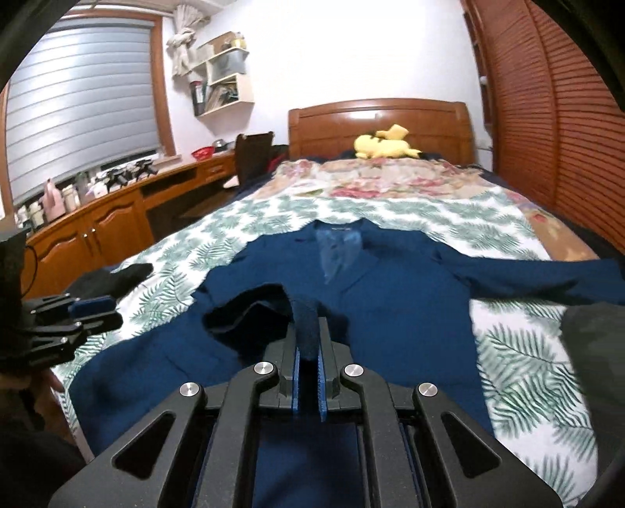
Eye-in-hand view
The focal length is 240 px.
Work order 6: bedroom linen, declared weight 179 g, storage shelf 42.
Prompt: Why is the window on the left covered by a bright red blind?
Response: The blind covering the window is not bright red but grey.

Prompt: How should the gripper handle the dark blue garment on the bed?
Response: It should grip a fold of the fabric gently and lift it slowly so that the cloth neither snags nor stretches.

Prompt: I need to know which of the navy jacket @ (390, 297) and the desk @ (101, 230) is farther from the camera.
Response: the desk

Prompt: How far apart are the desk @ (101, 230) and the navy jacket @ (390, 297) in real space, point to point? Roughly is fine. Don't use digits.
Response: one hundred twenty-eight centimetres

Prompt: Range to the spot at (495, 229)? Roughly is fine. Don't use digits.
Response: forty-eight centimetres

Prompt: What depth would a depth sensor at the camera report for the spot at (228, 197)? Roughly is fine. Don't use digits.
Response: one hundred fifty-one centimetres

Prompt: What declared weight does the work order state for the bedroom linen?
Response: 179 g

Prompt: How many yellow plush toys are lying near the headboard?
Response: There is one yellow plush toy near the headboard.

